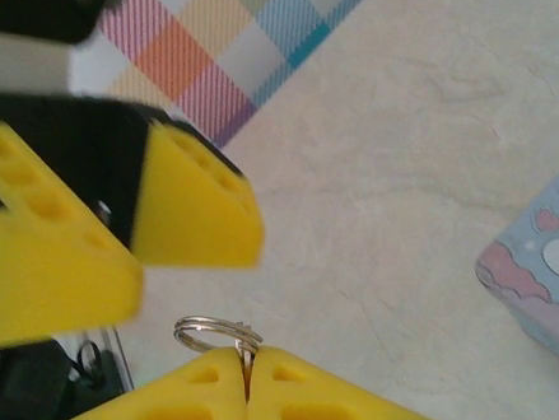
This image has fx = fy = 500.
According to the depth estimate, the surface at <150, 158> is 18.2 cm from the camera.
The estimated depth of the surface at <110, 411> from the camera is 6.9 cm.
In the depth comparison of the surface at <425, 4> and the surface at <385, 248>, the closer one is the surface at <385, 248>.
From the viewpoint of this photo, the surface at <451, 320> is 37.5 cm away.
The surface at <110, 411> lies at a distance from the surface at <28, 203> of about 6.4 cm.
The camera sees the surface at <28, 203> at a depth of 11.4 cm.
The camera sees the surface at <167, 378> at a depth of 7.9 cm.
